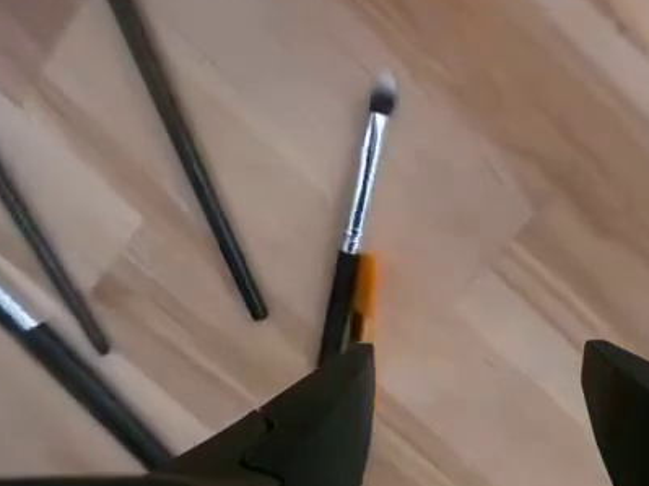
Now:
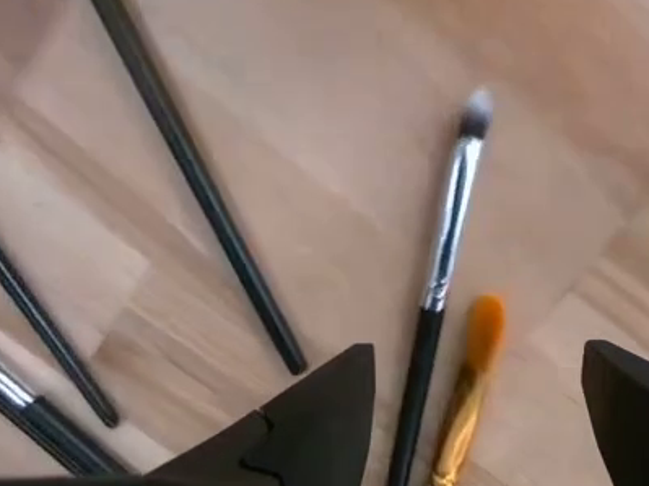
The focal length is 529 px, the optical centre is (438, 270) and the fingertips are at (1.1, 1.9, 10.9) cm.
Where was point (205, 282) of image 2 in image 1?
[187, 236]
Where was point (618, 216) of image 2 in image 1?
[529, 208]
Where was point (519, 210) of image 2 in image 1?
[445, 194]
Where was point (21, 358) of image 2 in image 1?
[30, 290]
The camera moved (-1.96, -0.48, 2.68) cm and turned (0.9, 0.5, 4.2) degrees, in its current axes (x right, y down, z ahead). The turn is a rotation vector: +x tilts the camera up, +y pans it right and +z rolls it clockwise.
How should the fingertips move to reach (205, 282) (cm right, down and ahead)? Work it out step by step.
Match in image 1: (187, 236)
Lens distortion: small
Without the rotation = (187, 236) rotated by (-0.9, -0.5, -4.2) degrees = (180, 263)
Shift in x = 180 - 205 = -25 px
Pixels from centre = 180 - 438 = -258 px
Depth = (focal length * move right - pixels from centre * move ahead) / shift = (529 * (-1.96) - (-258) * 2.68) / (-25) = (-1036.84 - (-691.44)) / (-25) = -345.4 / (-25) = 13.8 cm
Right of the camera = (x - centre x) * depth / focal length = (205 - 438) * 13.8 / 529 = -6.1 cm
Down from the camera = (y - centre y) * depth / focal length = (282 - 270) * 13.8 / 529 = 0.3 cm
From the fingertips = (right, down, depth) - fingertips = (-6.1, 0.3, 13.8) - (1.1, 1.9, 10.9) = (-7.2, -1.6, 2.9) cm
Between the fingers? no
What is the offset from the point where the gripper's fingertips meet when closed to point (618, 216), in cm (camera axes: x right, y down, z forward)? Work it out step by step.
Match in image 1: (529, 208)
Lens distortion: small
Without the rotation = (529, 208) rotated by (-0.9, -0.5, -4.2) degrees = (520, 210)
Shift in x = 520 - 618 = -98 px
Pixels from centre = 520 - 438 = 82 px
Depth = (focal length * move right - pixels from centre * move ahead) / shift = (529 * (-1.96) - 82 * 2.68) / (-98) = (-1036.84 - 219.76) / (-98) = -1256.6 / (-98) = 12.8 cm
Right of the camera = (x - centre x) * depth / focal length = (618 - 438) * 12.8 / 529 = 4.4 cm
Down from the camera = (y - centre y) * depth / focal length = (216 - 270) * 12.8 / 529 = -1.3 cm
From the fingertips = (right, down, depth) - fingertips = (4.4, -1.3, 12.8) - (1.1, 1.9, 10.9) = (3.3, -3.2, 1.9) cm
Between the fingers? no
